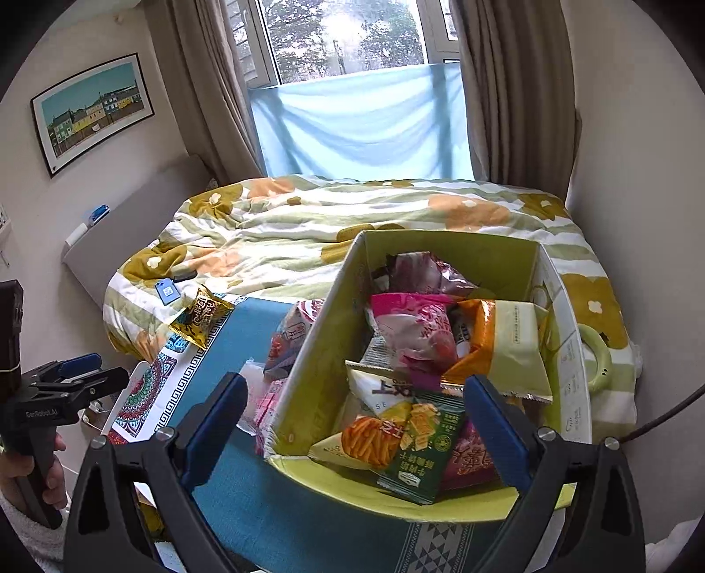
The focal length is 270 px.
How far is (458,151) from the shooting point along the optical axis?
1.17 m

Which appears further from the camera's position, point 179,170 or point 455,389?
point 179,170

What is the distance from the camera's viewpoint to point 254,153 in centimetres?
130.1

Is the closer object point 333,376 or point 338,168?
point 333,376

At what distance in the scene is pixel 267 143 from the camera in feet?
4.51

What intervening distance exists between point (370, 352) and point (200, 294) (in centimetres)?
34.8

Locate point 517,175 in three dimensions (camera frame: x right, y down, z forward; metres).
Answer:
(0.790, -0.606, 1.028)

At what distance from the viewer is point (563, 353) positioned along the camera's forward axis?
18.9 cm

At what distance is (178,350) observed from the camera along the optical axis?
0.43 metres

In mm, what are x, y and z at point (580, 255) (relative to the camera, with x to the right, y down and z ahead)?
(685, -136, 596)

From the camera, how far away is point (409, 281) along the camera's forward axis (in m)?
0.28

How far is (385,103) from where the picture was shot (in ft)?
3.60

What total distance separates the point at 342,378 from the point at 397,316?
107mm

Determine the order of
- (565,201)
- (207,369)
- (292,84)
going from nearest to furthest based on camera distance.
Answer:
(207,369) → (565,201) → (292,84)

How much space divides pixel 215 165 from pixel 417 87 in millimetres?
1225

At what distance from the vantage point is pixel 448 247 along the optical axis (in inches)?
12.71

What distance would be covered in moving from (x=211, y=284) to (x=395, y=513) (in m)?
0.92
